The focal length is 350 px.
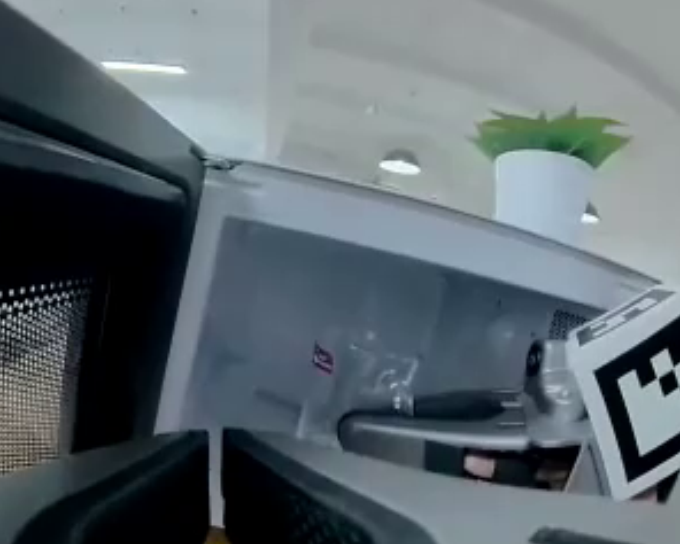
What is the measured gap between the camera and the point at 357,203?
197 millimetres

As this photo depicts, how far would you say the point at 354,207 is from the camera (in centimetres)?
19.7

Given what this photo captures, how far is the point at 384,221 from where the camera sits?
0.201 metres

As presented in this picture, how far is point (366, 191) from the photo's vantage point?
19.8cm

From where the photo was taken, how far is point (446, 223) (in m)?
0.209

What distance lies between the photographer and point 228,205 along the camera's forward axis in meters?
0.182

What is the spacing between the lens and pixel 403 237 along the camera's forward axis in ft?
0.672
